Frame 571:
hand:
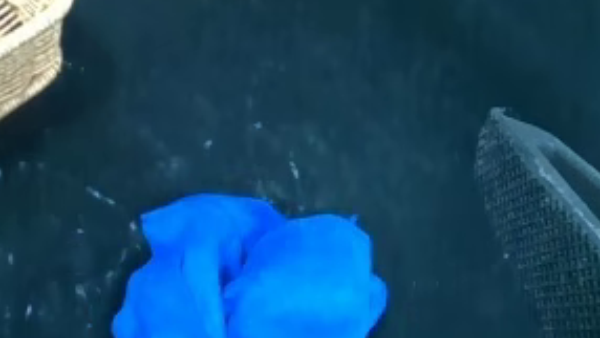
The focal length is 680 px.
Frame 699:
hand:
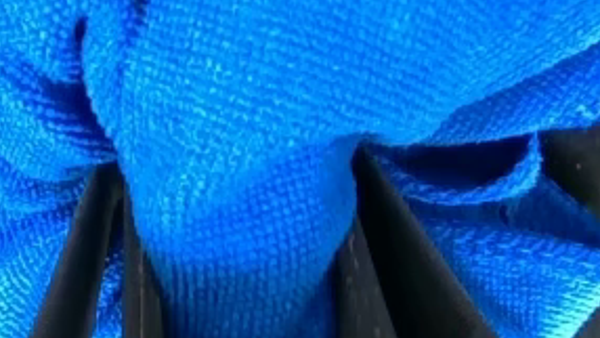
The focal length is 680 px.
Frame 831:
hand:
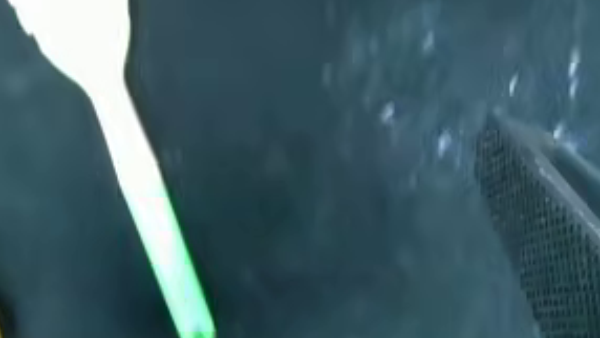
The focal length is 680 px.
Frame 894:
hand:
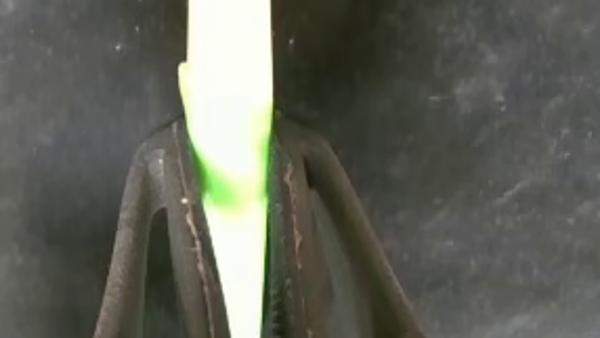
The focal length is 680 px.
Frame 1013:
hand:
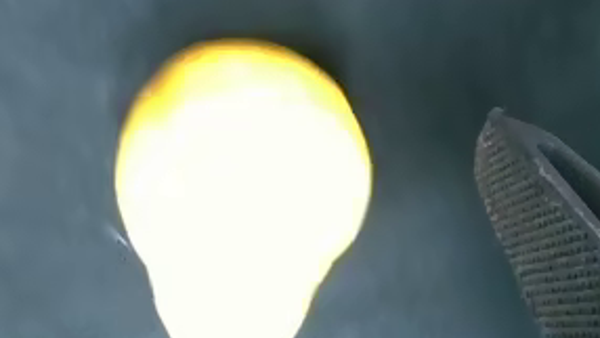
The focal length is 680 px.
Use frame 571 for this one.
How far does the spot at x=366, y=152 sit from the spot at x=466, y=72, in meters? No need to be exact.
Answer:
0.11
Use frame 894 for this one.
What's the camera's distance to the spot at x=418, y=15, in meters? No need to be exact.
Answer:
0.12
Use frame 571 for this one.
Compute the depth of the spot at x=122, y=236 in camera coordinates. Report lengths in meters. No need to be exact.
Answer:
0.36
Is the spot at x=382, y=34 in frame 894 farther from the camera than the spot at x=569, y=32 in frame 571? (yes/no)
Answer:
no
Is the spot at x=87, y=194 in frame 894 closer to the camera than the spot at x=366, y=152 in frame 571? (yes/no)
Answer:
yes
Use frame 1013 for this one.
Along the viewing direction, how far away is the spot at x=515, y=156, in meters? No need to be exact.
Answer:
0.12
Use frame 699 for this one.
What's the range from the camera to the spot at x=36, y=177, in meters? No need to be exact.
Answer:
0.10
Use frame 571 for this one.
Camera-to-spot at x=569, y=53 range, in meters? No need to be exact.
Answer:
0.56
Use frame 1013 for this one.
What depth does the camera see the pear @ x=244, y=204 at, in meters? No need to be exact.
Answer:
0.16
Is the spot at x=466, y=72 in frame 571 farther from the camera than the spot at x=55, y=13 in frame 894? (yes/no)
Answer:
yes
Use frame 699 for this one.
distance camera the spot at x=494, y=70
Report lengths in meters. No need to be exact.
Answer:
0.09
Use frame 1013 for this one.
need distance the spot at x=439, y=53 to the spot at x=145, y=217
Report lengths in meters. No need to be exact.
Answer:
0.10
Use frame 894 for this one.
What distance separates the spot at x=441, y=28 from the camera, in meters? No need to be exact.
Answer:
0.12
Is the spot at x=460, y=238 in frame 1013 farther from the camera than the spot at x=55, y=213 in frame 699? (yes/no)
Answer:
yes
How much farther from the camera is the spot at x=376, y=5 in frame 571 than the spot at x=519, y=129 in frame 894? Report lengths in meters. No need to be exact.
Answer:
0.37
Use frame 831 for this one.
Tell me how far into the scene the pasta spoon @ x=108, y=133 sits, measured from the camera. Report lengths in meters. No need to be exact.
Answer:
0.23
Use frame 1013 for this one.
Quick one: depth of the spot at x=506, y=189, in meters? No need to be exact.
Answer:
0.12
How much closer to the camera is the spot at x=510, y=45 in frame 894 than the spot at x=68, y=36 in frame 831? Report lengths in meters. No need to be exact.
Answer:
0.08
